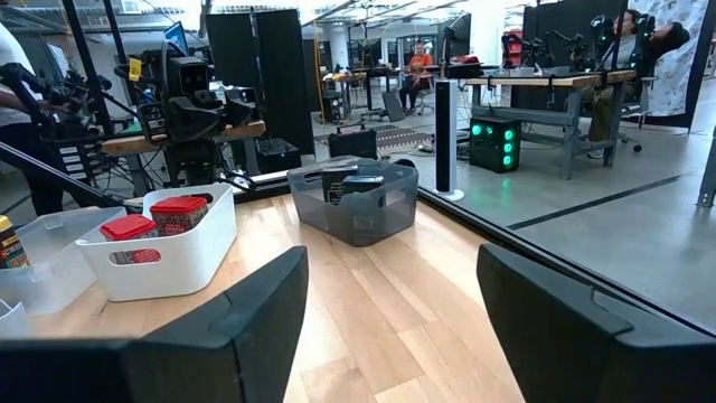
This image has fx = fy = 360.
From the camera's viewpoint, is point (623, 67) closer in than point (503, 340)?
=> no
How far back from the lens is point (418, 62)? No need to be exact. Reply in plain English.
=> Somewhere near 4784 mm.
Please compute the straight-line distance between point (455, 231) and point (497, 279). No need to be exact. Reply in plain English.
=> Estimated: 451 mm.
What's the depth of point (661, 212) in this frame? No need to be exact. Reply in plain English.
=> It's 2540 mm away.
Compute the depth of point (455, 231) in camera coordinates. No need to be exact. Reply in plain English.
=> I'd estimate 530 mm.
